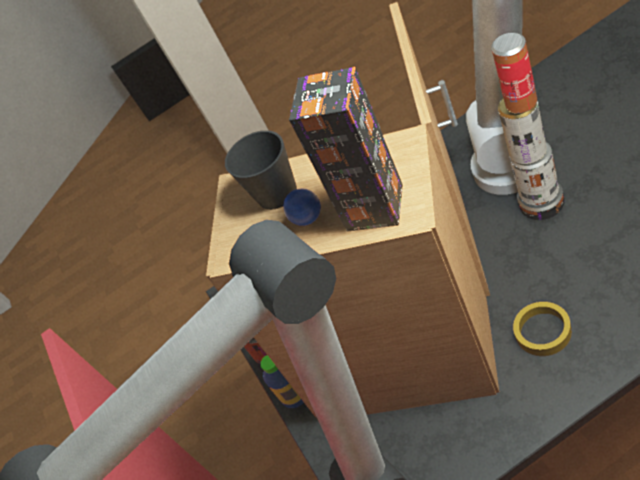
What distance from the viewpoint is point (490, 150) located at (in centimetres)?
152.8

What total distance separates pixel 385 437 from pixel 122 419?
0.59 meters

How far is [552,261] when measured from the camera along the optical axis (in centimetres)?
147.9

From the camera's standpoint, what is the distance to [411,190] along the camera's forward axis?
108.6 cm

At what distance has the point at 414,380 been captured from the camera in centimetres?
132.4

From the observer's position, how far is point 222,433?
8.246ft

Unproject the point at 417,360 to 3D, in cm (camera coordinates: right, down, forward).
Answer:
(15.3, 18.9, 127.6)

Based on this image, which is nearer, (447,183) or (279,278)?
(279,278)

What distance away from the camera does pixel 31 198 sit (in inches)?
137.72

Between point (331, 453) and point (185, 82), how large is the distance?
165.8cm

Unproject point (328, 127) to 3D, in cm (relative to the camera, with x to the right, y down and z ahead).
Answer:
(1.0, -12.9, 92.9)

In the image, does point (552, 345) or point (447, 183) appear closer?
point (447, 183)

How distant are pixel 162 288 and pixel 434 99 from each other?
1.25 m

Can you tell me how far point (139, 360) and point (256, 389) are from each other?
0.49 metres

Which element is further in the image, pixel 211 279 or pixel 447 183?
pixel 447 183

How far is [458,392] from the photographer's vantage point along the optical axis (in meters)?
1.35

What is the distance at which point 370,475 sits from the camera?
3.831 ft

